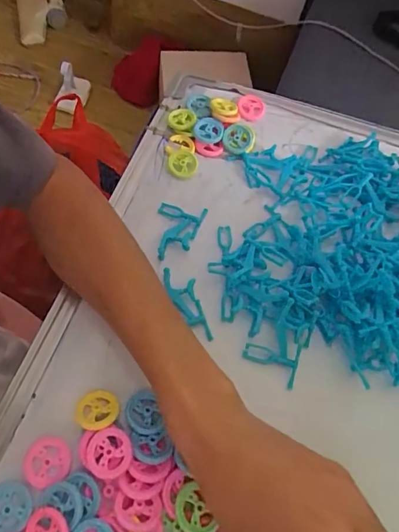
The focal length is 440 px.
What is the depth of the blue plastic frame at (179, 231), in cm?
38.6
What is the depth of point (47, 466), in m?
0.283
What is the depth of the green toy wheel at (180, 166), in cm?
42.9
